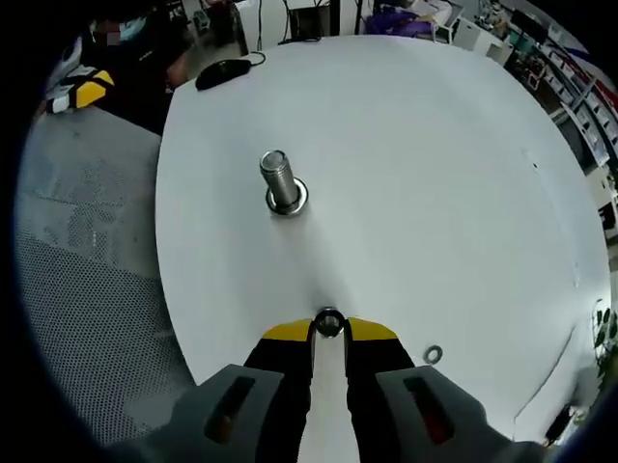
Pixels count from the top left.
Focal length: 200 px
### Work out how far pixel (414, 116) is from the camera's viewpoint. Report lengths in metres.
approximately 0.227 metres

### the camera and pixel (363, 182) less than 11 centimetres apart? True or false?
false

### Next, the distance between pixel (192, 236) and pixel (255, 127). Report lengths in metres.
approximately 0.150 metres

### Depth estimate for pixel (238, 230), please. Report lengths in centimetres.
approximately 18.0 centimetres

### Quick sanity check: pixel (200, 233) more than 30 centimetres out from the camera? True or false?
false

